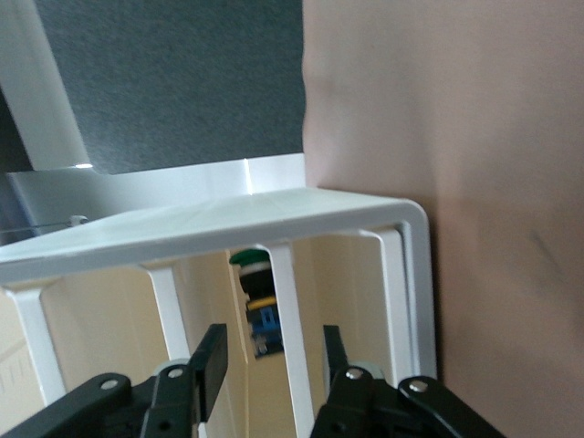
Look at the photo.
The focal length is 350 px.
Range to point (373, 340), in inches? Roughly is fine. 10
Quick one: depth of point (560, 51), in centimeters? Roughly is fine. 12
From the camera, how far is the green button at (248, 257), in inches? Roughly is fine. 10
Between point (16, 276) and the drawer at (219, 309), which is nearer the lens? point (16, 276)
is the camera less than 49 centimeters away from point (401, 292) Yes
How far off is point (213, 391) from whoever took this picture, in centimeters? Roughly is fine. 14
